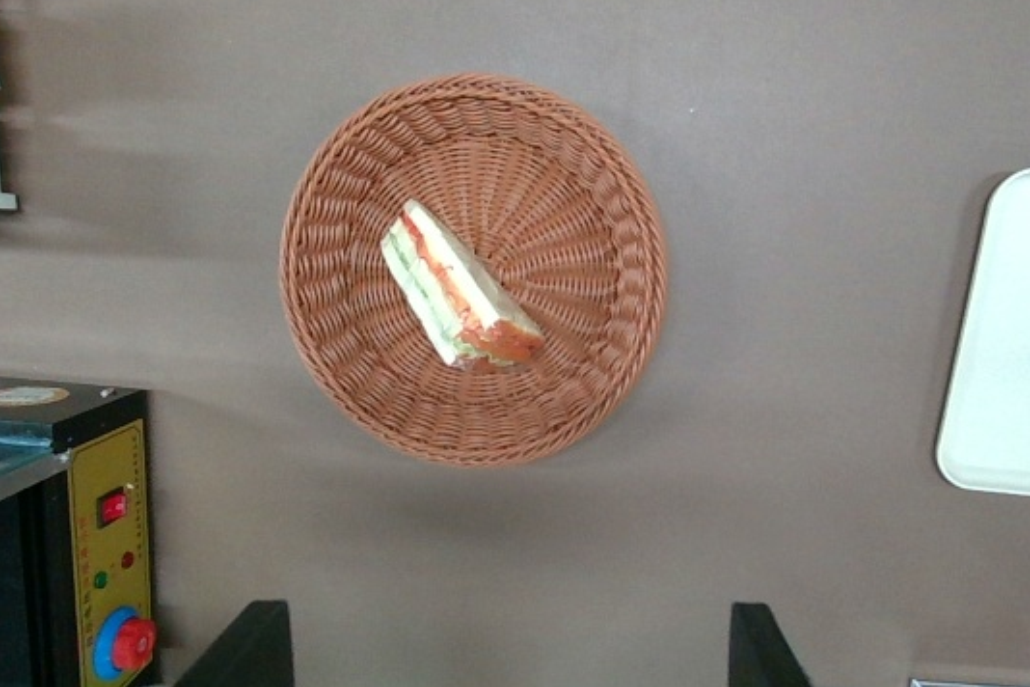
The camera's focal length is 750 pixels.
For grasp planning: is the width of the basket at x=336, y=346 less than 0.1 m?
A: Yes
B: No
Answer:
B: No
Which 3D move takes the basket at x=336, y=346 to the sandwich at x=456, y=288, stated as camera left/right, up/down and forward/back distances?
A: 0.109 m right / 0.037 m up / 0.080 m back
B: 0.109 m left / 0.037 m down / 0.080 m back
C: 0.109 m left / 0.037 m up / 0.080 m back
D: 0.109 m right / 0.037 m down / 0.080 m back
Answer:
A: 0.109 m right / 0.037 m up / 0.080 m back
